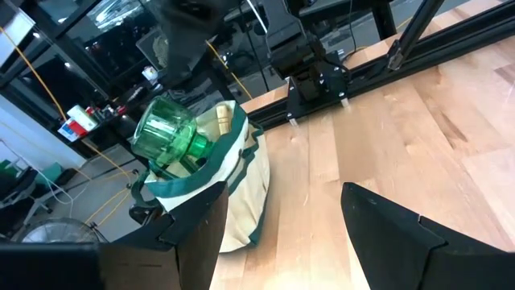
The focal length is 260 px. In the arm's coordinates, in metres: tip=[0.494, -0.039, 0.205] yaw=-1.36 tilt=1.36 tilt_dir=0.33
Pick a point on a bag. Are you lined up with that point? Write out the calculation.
Bag: at (243, 195)
Spot straight below the gripper: below the image
Offset right in the image: about -0.106 m
Offset up in the image: about 0.166 m
Image right, in the arm's axes = (cos(yaw), sin(yaw)) = (cos(-1.36), sin(-1.36)) = (0.209, -0.978)
Image up, in the arm's axes = (-sin(yaw), cos(yaw)) = (0.978, 0.209)
Move = offset right * image right + offset up * image up = -0.106 * (0.209, -0.978) + 0.166 * (0.978, 0.209) = (0.140, 0.138) m
Target = tip + move = (0.494, -0.039) + (0.140, 0.138) = (0.634, 0.099) m
Length of the move = sqrt(0.140^2 + 0.138^2) = 0.197 m
Lined up (within 0.02 m)? 0.197 >= 0.02, so no
